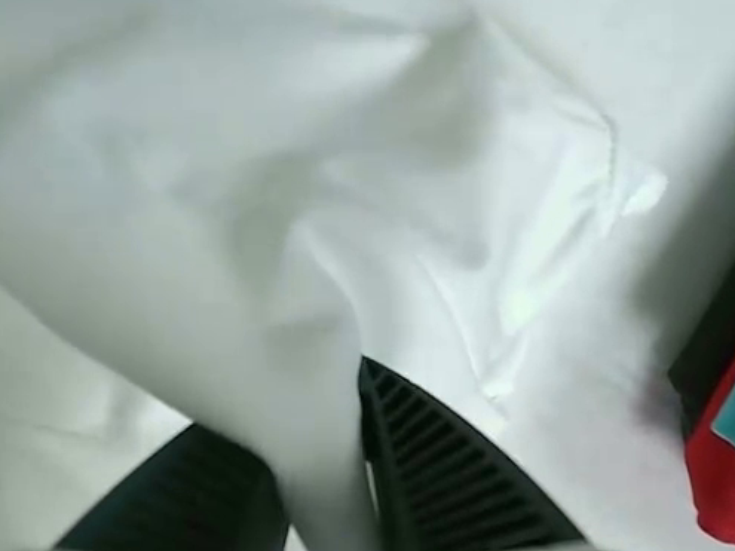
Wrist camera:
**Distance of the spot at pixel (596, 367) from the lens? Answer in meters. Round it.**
Maybe 0.21 meters.

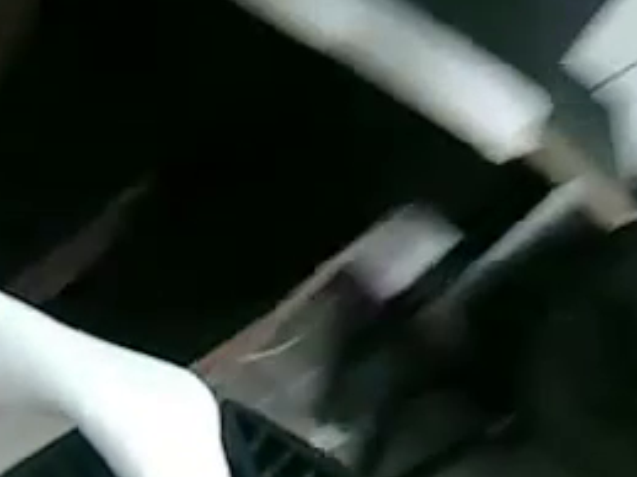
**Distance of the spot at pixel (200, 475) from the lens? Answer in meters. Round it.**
Maybe 0.12 meters.

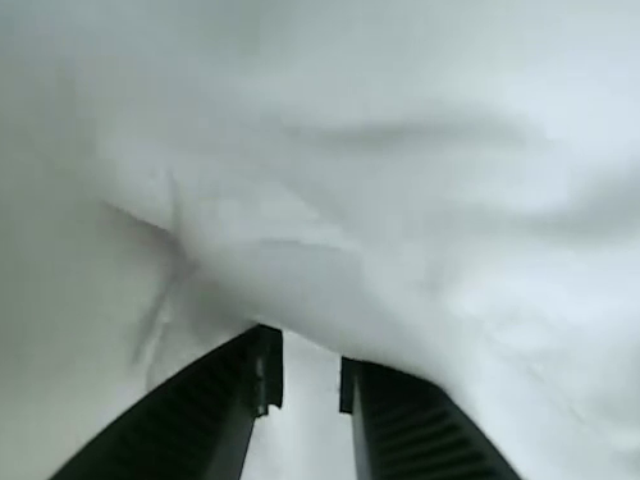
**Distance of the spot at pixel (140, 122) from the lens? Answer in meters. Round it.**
Maybe 0.12 meters.

